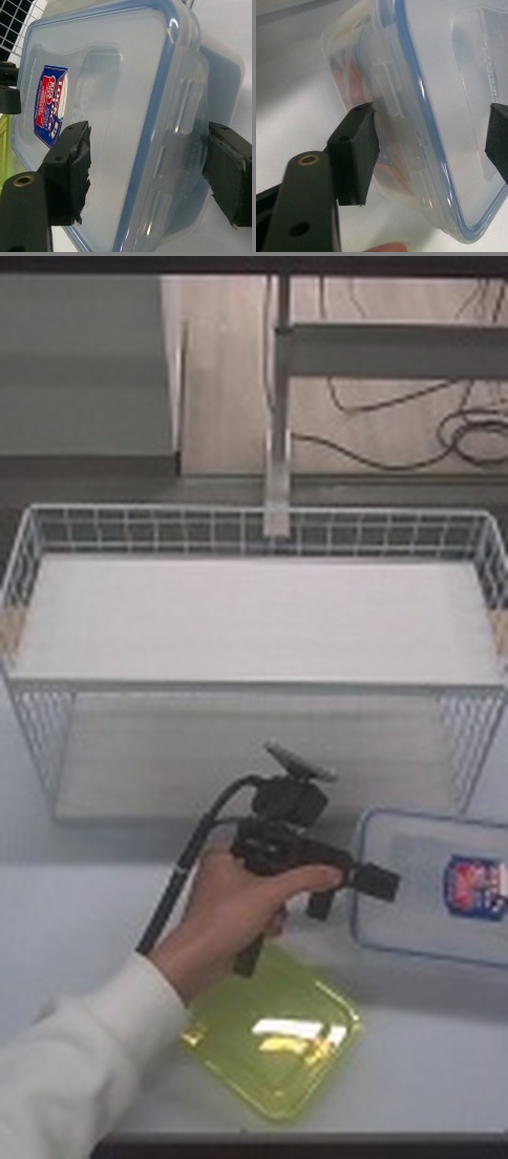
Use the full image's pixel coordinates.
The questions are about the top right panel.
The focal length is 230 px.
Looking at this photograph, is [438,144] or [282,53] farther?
[282,53]

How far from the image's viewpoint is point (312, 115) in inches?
5.74

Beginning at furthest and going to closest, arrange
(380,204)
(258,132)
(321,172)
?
(380,204)
(258,132)
(321,172)

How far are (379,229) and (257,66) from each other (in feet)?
0.39

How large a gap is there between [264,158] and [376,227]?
3.03 inches

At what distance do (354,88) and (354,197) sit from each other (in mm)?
61

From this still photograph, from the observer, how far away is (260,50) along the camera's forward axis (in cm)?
14.0

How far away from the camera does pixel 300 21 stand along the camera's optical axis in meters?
0.16

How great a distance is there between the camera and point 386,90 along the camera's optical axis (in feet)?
0.30

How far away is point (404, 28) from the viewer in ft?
0.26

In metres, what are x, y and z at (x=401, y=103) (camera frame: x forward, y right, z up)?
(0.088, 0.008, 0.009)

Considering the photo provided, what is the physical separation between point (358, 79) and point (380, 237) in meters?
0.10

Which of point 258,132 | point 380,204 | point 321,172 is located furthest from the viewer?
point 380,204

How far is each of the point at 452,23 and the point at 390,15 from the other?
1.60 inches

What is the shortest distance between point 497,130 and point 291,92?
0.12 metres

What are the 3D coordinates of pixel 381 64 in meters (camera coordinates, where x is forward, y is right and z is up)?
(0.088, 0.000, 0.023)

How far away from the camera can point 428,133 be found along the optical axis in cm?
8.4

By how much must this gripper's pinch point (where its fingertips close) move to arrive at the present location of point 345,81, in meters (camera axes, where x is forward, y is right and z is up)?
(0.025, -0.041, 0.020)

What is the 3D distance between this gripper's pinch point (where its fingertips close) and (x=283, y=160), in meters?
0.08

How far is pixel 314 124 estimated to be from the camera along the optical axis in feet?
0.48

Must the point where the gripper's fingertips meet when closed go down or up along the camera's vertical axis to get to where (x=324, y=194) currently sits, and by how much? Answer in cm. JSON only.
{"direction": "down", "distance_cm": 2.1}

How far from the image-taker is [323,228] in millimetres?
47

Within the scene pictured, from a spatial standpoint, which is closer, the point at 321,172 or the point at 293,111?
the point at 321,172

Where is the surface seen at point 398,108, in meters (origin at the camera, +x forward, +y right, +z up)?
(0.091, 0.007, 0.007)

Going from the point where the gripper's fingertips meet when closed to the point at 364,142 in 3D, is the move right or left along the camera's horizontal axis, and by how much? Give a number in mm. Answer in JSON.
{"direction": "left", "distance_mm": 28}

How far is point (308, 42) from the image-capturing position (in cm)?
15.5
